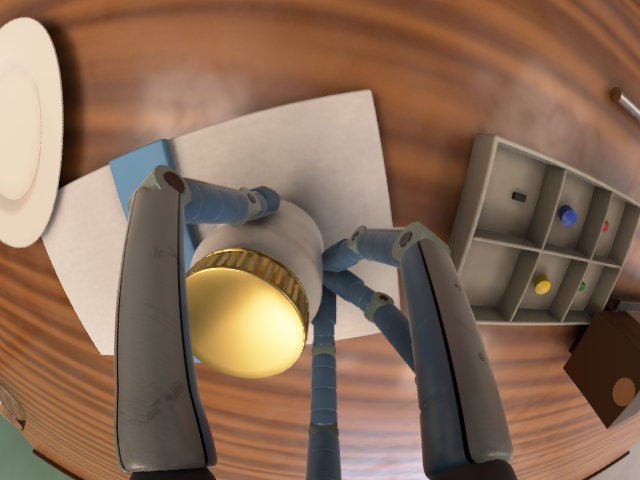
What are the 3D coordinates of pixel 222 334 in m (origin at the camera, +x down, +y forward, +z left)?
(0.039, 0.114, 0.041)

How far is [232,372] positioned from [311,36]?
0.651 ft

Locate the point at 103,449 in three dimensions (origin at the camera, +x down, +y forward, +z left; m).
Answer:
(0.441, 0.387, 0.456)

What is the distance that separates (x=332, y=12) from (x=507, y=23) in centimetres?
13.2

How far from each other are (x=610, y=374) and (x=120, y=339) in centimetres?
35.9

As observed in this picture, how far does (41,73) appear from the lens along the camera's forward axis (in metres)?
0.139

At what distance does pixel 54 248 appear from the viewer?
20.2 centimetres

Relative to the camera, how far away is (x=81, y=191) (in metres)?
0.183

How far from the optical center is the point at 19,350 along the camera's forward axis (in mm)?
288

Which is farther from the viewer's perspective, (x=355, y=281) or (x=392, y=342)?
(x=355, y=281)

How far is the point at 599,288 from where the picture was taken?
217mm

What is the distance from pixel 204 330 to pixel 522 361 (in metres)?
0.336

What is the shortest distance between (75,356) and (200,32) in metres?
0.400

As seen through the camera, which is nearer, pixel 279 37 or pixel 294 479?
pixel 279 37

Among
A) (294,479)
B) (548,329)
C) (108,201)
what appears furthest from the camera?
(294,479)

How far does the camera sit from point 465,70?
163 mm

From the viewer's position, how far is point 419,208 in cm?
20.1

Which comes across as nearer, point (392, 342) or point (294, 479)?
point (392, 342)

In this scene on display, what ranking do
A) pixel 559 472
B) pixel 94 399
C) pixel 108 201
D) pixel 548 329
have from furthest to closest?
pixel 559 472 > pixel 94 399 > pixel 548 329 > pixel 108 201

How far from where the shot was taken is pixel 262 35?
15.8cm

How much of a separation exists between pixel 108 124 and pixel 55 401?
540mm

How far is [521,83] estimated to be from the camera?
16.3cm

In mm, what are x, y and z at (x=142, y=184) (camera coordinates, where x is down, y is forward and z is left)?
(-15, 68, 47)
